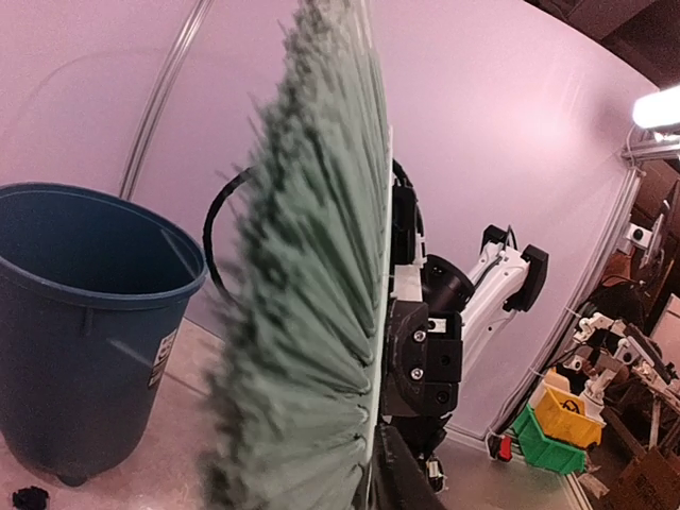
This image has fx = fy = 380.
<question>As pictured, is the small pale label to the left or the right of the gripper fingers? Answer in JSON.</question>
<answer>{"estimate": "left"}</answer>
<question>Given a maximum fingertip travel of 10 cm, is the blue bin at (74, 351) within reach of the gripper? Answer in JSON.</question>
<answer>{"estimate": false}</answer>
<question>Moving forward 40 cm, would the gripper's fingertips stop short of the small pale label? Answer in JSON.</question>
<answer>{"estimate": false}</answer>
